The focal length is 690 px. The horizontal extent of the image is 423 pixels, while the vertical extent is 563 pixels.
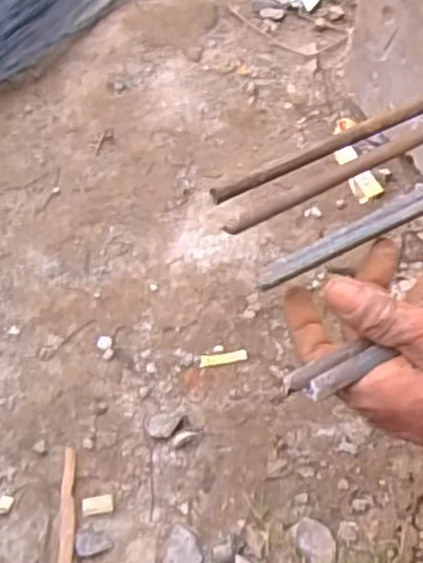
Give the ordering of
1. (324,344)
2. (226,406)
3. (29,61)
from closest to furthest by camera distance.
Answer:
(324,344)
(226,406)
(29,61)

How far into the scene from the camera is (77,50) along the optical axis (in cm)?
73.3

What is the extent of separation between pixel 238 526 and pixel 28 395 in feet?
0.611

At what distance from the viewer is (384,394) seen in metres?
0.310

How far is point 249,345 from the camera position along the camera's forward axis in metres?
0.560

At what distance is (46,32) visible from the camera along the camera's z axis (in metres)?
0.738

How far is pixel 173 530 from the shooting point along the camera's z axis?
0.494 metres

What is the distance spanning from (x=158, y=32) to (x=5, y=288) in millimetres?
327

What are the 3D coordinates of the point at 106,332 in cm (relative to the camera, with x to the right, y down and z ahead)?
(-8.4, 4.0, 56.9)

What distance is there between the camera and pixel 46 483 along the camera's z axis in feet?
1.693

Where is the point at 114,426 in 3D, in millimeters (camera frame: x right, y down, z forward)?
(-71, 106, 531)

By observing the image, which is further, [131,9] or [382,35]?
[131,9]

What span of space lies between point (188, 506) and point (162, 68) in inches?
17.01

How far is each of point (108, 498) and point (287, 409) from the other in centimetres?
14.4

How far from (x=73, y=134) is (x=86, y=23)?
162 millimetres

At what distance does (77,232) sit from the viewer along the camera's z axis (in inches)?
24.34

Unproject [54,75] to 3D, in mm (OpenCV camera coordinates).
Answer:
(-165, -218, 721)

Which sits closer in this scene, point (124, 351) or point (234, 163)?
point (124, 351)

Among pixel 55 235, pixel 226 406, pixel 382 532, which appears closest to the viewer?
pixel 382 532

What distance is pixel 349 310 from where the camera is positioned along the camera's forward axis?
317 millimetres

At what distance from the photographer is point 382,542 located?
482mm

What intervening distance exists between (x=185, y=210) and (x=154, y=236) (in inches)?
1.48

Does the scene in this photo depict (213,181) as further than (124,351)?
Yes
